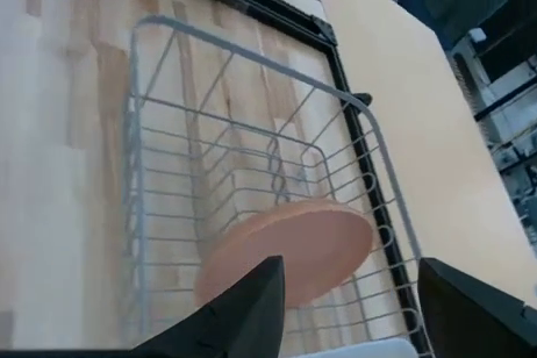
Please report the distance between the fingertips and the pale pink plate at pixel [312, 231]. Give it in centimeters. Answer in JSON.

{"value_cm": 24.4}

